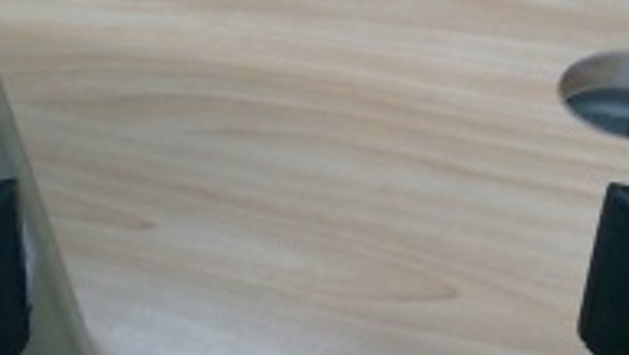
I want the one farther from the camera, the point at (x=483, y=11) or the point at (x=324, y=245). I'd go with the point at (x=483, y=11).
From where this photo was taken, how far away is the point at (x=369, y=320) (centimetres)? The depth is 20.0 centimetres.
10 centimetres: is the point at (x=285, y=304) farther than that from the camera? yes
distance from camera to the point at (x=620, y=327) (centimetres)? The camera is 9.4 centimetres from the point at (x=620, y=327).
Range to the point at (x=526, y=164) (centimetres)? Roughly 24.0 centimetres from the viewpoint.
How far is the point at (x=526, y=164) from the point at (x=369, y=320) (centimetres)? Best guess: 8.0 centimetres.
